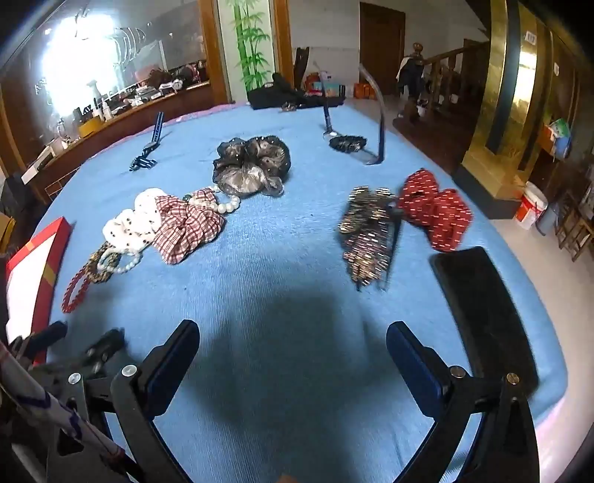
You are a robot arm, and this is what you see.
Distance of the point at (353, 71) from the lens? Answer in a sentence.
It's 3020 mm away.
From the viewpoint of this shot, is the point at (345, 415) under 71 mm away?
no
Which of the point at (114, 284) and the point at (209, 332) is at the greater distance from the camera? Answer in a sentence.
The farther one is the point at (114, 284).
Where along the depth axis is the point at (434, 366), counting from the camera? Tell me briefly.
65 mm or so.
ok so the point at (297, 203) and the point at (416, 108), which one is further away from the camera in this shot
Answer in a sentence.
I'd go with the point at (416, 108).
dist the point at (416, 108) to the point at (209, 332)? Tell me briefly.
Around 3147 mm, point to point.
Next, the distance between the point at (297, 203) and the point at (353, 71). Tell me briefly.
Somewhere around 4442 mm.
Between the point at (434, 366) and the point at (114, 284), what's the distance? Answer in a sentence.
The distance is about 276 mm.
